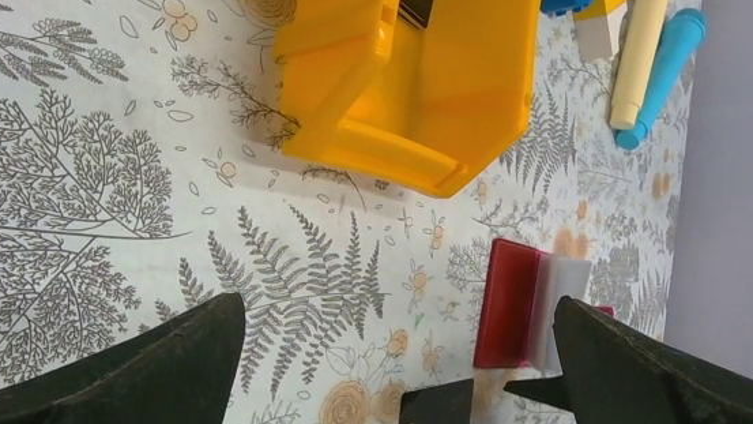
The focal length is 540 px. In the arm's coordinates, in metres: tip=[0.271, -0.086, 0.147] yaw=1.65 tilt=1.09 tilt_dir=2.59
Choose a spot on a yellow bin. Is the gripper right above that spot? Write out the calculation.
Yellow bin: at (413, 108)
Going straight down, the gripper lands at: (175, 267)
Gap right in the image ~ 0.150 m
Gap up in the image ~ 0.088 m
Image right, in the arm's axes = (cos(yaw), sin(yaw)) = (cos(1.65), sin(1.65)) = (-0.079, 0.997)
Image up, in the arm's axes = (-sin(yaw), cos(yaw)) = (-0.997, -0.079)
Move = gap right * image right + gap up * image up = 0.150 * (-0.079, 0.997) + 0.088 * (-0.997, -0.079) = (-0.100, 0.143) m
New position = tip + move = (0.271, -0.086) + (-0.100, 0.143) = (0.171, 0.057) m
Distance to move = sqrt((-0.100)**2 + 0.143**2) = 0.174 m
Lined up (within 0.02 m)? 0.174 >= 0.02, so no
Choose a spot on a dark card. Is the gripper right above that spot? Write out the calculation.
Dark card: at (435, 415)
Going straight down, the gripper lands at: (175, 267)
Gap right in the image ~ 0.187 m
Gap up in the image ~ -0.124 m
Image right, in the arm's axes = (cos(yaw), sin(yaw)) = (cos(1.65), sin(1.65)) = (-0.079, 0.997)
Image up, in the arm's axes = (-sin(yaw), cos(yaw)) = (-0.997, -0.079)
Move = gap right * image right + gap up * image up = 0.187 * (-0.079, 0.997) + (-0.124) * (-0.997, -0.079) = (0.109, 0.196) m
New position = tip + move = (0.271, -0.086) + (0.109, 0.196) = (0.380, 0.110) m
Distance to move = sqrt(0.109**2 + 0.196**2) = 0.224 m
Lined up (within 0.02 m)? 0.224 >= 0.02, so no
